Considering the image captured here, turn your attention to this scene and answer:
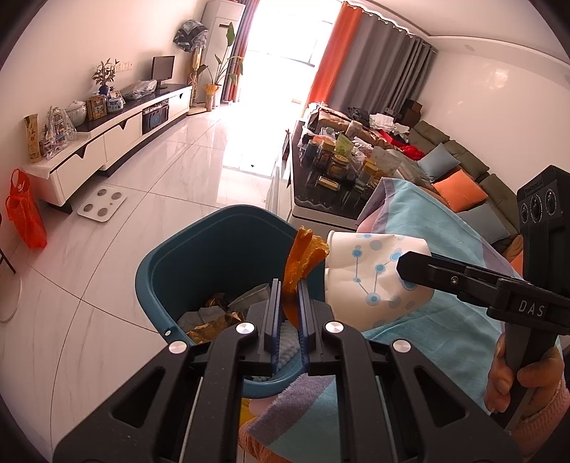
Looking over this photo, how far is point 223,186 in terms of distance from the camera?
139.5 centimetres

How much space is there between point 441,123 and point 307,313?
3.299m

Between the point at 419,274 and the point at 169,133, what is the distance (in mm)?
2288

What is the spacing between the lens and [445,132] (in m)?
2.110

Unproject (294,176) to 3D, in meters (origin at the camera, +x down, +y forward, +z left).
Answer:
(-0.238, 0.951, -0.021)

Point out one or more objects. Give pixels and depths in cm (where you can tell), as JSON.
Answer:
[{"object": "paper cup", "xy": [371, 281], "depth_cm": 13.1}, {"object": "turquoise towel", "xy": [445, 321], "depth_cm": 16.0}, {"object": "teal bin", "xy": [160, 285]}]

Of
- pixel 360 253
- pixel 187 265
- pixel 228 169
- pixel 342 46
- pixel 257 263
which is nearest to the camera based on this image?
pixel 360 253

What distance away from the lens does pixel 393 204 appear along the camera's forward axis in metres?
0.313

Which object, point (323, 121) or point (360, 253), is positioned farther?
point (323, 121)

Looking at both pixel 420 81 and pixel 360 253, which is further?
pixel 420 81

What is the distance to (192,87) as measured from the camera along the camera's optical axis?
6.558 feet

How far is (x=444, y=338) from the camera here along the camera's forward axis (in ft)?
0.470

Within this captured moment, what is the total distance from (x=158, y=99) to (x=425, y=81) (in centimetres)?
376.1

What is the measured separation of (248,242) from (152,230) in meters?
0.916

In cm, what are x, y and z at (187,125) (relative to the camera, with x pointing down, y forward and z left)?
(-113.0, 199.2, 109.6)

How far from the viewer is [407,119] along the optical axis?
262.9cm

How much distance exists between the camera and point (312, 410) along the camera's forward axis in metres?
0.101

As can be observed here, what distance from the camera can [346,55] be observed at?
7.929 feet
